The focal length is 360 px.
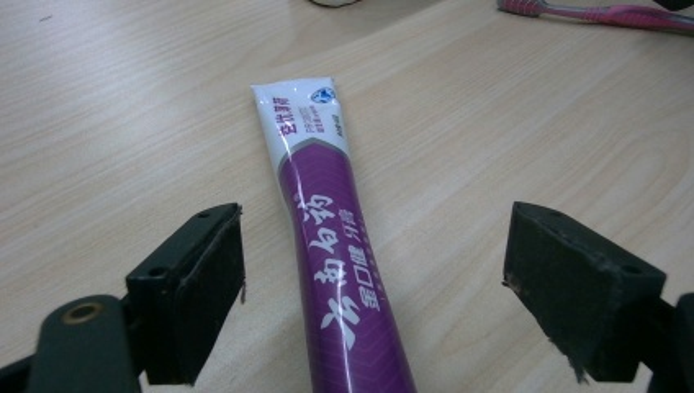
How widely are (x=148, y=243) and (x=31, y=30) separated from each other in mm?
208

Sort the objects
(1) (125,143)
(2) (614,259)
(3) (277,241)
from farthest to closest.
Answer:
(1) (125,143) → (3) (277,241) → (2) (614,259)

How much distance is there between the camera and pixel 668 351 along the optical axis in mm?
58

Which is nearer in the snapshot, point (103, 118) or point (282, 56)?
point (103, 118)

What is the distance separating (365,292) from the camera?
108mm

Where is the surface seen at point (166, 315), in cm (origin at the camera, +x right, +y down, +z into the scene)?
(-3.2, 2.1, 6.2)

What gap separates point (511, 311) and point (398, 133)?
0.098 meters

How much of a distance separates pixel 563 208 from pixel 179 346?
0.158 m

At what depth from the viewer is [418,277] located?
0.453 ft

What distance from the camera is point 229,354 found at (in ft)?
0.401

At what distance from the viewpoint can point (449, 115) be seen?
7.51 inches

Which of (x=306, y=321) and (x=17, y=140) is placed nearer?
(x=306, y=321)

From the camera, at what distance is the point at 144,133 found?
7.21 inches

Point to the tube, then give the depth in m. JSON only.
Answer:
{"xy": [334, 246], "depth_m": 0.116}

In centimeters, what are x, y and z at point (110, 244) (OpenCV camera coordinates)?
(-9.8, 2.0, 14.6)

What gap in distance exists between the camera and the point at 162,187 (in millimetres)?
163

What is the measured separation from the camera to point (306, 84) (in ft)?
0.624

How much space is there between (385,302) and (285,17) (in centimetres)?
21.7
